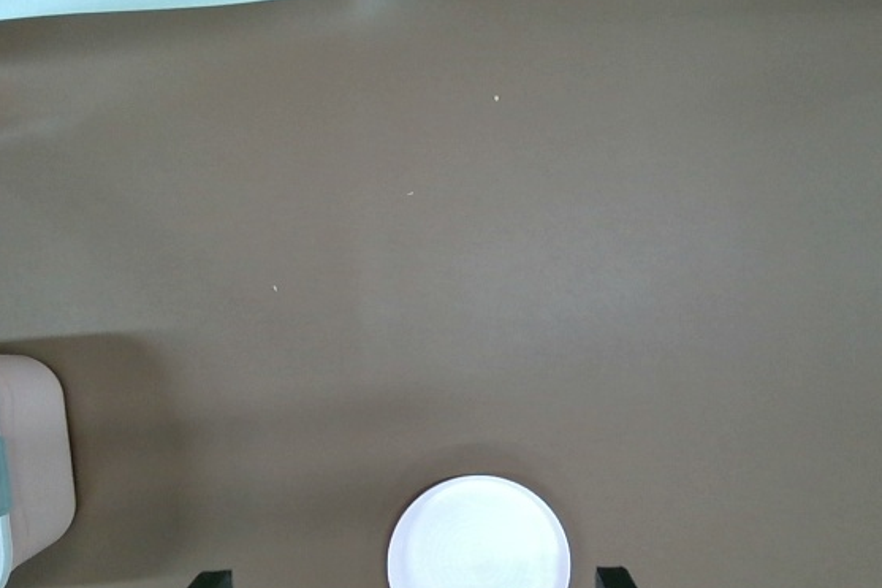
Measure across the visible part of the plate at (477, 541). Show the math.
Actual span ≈ 18.3 cm
Opposite edges: (388, 565), (569, 565)
Apparent span = 569 − 388 = 181 px
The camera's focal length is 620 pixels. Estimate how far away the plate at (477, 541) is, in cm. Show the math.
Distance = focal length × actual span / apparent span = 620 × 18.3 / 181 = 62.7 cm
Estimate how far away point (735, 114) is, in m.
0.612
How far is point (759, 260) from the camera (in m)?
0.617
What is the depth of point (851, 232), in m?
0.615
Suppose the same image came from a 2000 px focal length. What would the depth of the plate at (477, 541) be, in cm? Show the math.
Distance = focal length × actual span / apparent span = 2000 × 18.3 / 181 = 202.2 cm
